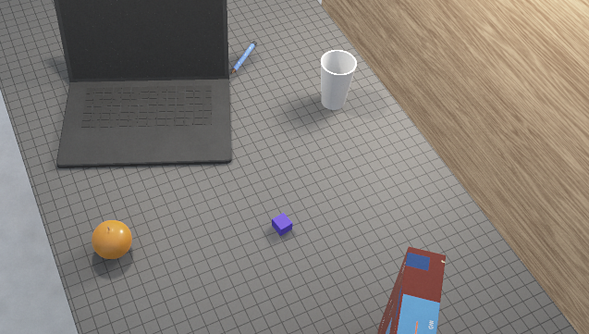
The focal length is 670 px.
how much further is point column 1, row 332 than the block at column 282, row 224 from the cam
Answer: The depth of point column 1, row 332 exceeds that of the block at column 282, row 224 by 0.58 metres.
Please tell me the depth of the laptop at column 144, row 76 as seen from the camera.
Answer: The camera sees the laptop at column 144, row 76 at a depth of 1.44 metres.
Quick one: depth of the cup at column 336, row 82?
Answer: The range from the camera to the cup at column 336, row 82 is 1.36 metres.
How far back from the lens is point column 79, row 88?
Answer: The distance between the lens and point column 79, row 88 is 1.42 metres.
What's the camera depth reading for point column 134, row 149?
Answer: The z-distance from the camera to point column 134, row 149 is 1.33 metres.
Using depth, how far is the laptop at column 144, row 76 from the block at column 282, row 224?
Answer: The distance from the laptop at column 144, row 76 to the block at column 282, row 224 is 0.47 metres.
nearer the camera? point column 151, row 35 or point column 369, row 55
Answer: Of point column 151, row 35 and point column 369, row 55, nearest the camera position is point column 151, row 35.
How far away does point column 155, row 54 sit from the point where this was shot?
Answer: The camera depth at point column 155, row 54 is 1.41 metres.
